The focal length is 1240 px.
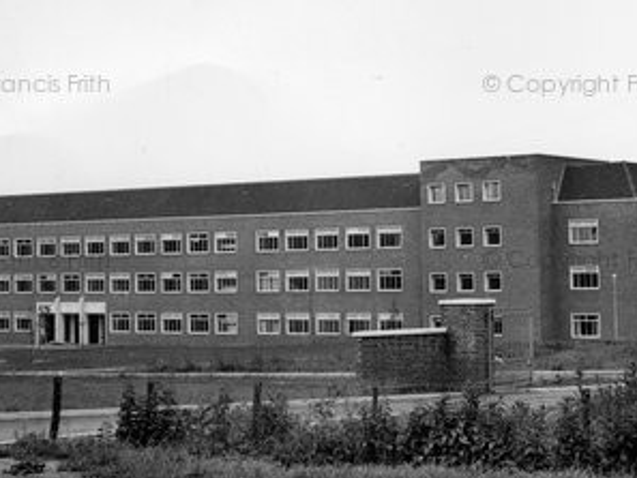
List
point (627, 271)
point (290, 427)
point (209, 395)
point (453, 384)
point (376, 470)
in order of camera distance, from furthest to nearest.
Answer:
point (627, 271)
point (209, 395)
point (453, 384)
point (290, 427)
point (376, 470)

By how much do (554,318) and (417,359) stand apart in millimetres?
45149

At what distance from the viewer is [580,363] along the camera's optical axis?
145 ft

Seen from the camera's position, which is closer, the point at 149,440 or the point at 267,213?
the point at 149,440

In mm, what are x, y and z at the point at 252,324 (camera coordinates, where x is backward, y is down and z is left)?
(-79598, 5518, 4270)

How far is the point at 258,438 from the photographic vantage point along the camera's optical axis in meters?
17.2

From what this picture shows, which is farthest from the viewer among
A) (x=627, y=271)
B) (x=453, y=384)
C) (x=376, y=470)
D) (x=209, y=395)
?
(x=627, y=271)

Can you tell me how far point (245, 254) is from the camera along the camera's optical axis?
79.7 meters

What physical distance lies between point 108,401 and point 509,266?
42.7 metres

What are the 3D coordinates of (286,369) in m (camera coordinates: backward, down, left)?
(-46.69, 4.94, 1.21)

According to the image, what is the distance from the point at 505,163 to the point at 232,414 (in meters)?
54.3

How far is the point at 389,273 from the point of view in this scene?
75.7 metres

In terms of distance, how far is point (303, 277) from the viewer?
78298 millimetres

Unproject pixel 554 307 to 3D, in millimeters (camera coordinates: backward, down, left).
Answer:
(-71420, 3971, -13639)

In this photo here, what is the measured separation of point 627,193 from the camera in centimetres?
6924

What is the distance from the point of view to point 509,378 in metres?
34.7

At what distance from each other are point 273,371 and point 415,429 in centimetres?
3044

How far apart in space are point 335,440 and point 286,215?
206 ft

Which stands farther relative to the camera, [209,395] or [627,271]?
[627,271]

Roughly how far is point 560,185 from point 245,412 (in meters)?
54.5

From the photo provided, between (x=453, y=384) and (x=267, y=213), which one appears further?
(x=267, y=213)

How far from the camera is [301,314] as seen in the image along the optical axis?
3086 inches

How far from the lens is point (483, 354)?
2761 centimetres
